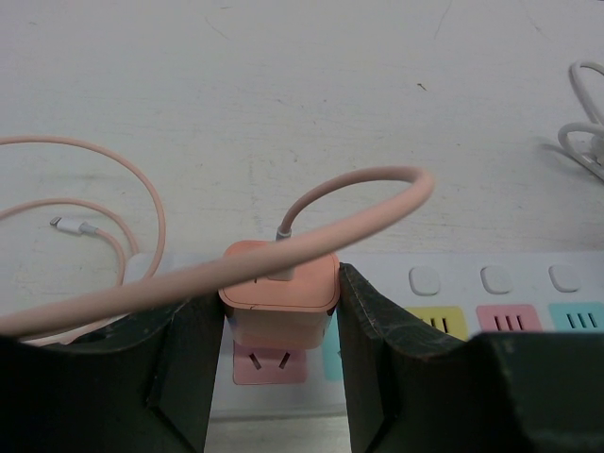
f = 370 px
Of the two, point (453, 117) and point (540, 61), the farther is point (540, 61).
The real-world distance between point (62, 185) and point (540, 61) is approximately 42.9 cm.
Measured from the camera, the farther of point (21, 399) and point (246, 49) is point (246, 49).
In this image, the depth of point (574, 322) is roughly 19.5 cm.
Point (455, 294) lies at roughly 19.7 cm from the camera.
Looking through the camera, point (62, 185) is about 24.3 cm away.
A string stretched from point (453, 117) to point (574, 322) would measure 18.2 cm.
